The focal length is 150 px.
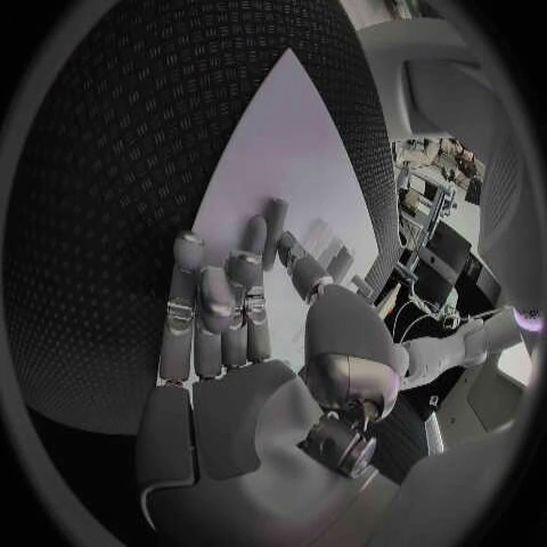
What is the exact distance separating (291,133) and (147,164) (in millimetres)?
102

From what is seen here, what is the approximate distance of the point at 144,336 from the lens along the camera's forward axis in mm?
114

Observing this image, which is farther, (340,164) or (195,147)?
(340,164)

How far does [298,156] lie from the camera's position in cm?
11.1

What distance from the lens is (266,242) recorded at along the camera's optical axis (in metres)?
0.13

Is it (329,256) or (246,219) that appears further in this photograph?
(329,256)

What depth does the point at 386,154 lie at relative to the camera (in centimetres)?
17.6

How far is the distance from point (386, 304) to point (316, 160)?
1436 mm

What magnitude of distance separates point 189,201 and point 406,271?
4.302 feet

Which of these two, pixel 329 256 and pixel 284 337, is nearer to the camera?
pixel 329 256

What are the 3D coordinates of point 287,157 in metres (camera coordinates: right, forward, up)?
(0.014, 0.107, 0.073)

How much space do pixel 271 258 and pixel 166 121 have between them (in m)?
0.12

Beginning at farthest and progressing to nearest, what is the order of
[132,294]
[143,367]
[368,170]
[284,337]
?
1. [284,337]
2. [368,170]
3. [143,367]
4. [132,294]

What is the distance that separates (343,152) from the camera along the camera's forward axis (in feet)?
0.43

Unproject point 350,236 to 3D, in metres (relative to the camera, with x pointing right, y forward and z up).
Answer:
(0.120, 0.207, 0.044)

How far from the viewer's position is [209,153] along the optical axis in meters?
0.08

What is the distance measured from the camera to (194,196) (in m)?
0.09

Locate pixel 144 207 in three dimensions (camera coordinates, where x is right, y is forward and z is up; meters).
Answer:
(-0.082, 0.076, 0.034)

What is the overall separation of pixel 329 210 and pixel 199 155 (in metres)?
0.14

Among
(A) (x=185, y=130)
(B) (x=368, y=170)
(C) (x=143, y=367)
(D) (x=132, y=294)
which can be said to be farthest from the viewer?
(B) (x=368, y=170)

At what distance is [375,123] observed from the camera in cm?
13.4

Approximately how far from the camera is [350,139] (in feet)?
0.42

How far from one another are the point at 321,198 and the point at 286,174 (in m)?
0.05
